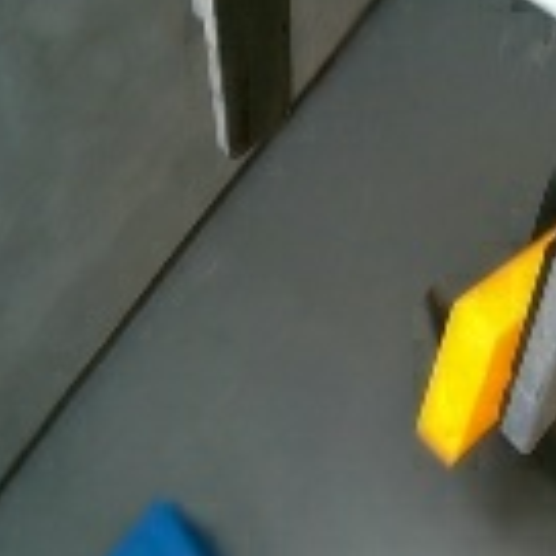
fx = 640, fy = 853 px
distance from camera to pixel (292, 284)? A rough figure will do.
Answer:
About 45 centimeters from the camera.
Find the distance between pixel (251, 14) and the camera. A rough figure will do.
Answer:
Roughly 16 centimeters.
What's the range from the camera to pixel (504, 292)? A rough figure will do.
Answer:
24 centimeters.
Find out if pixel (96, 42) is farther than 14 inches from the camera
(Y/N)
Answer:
Y
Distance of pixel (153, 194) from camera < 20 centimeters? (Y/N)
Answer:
N
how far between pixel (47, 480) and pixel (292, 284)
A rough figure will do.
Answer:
Looks like 20 centimeters.
